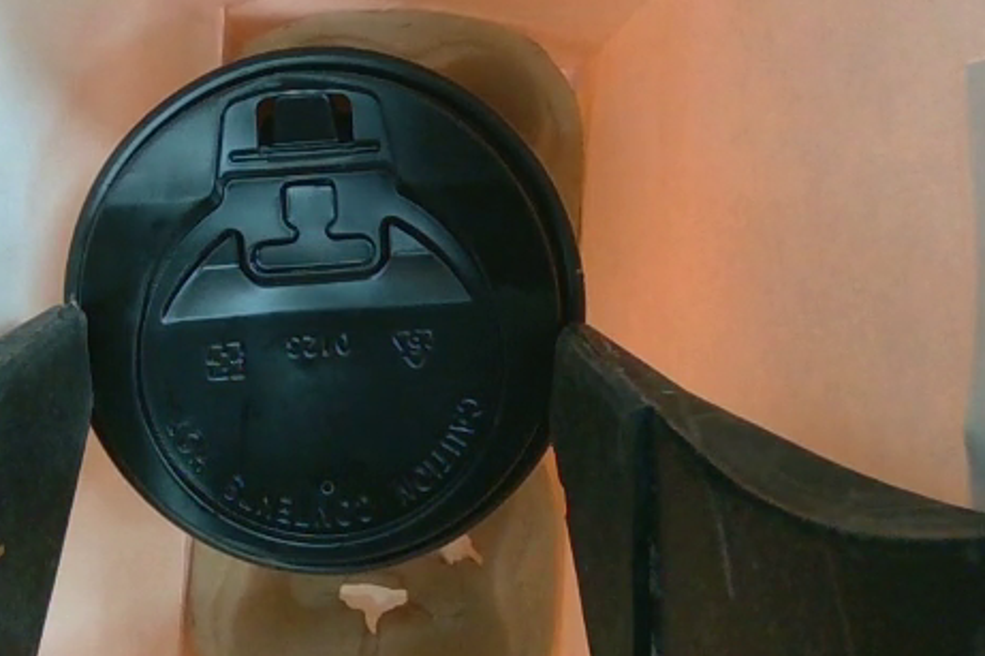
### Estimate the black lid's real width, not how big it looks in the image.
8 centimeters

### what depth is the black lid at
14 centimeters

